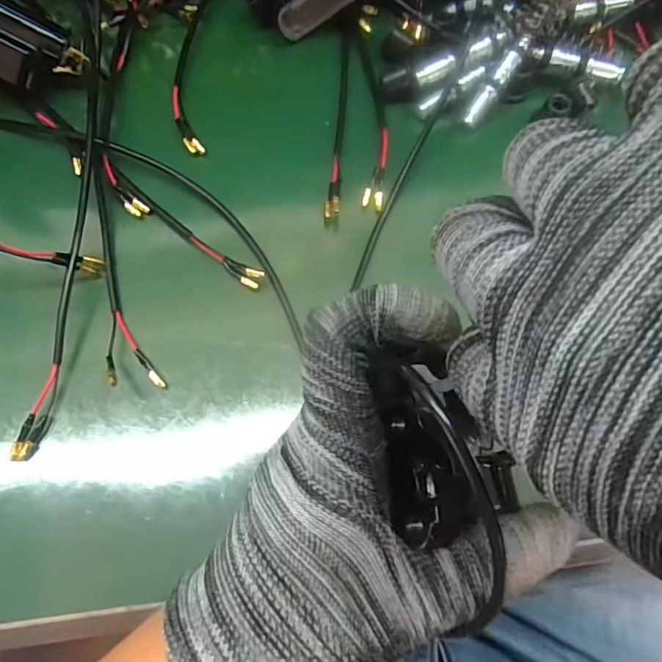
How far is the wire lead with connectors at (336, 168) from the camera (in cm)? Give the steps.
Edges: (349, 34), (329, 224)
True size ≈ 10.3 cm
Size in pixels = sqrt((349 - 329)^2 + (224 - 34)^2) = 191 px
Focal length ≈ 550 px
Depth = focal length * true size / size in pixels = 550 * 10.3 / 191 = 29.7 cm
